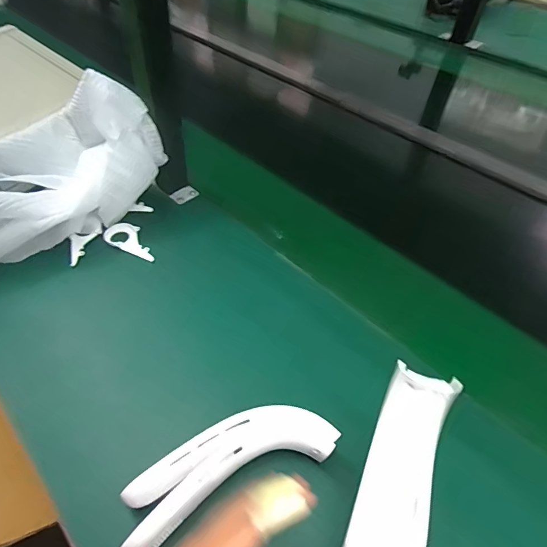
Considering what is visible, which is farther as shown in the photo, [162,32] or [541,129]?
[541,129]

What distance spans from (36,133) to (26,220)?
0.144m

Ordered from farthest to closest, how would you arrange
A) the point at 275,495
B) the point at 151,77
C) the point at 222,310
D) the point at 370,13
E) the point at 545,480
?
the point at 370,13
the point at 222,310
the point at 151,77
the point at 545,480
the point at 275,495

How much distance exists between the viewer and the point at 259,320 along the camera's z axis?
63.8cm

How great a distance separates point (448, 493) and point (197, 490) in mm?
230

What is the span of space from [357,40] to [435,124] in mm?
930

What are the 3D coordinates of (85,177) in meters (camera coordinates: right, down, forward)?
(-0.265, -0.134, 0.567)

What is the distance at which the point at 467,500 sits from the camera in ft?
1.275

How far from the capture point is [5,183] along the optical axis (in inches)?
22.81

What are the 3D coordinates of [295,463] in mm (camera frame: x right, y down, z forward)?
(20, 186, 405)

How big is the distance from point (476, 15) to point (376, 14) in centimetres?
85.6

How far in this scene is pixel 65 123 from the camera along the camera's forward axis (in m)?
0.596

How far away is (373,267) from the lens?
671 mm

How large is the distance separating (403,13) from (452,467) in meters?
1.818

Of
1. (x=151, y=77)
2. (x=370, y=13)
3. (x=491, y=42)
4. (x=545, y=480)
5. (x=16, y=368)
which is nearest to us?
(x=545, y=480)

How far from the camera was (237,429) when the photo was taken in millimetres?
381

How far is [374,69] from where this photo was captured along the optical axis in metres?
2.017

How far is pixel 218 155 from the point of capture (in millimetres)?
704

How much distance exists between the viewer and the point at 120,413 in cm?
51.6

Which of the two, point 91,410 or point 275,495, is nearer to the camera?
point 275,495

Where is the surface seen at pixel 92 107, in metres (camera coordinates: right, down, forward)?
(-0.240, -0.218, 0.535)

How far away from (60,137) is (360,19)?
5.351 ft

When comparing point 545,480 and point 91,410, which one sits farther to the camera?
point 91,410
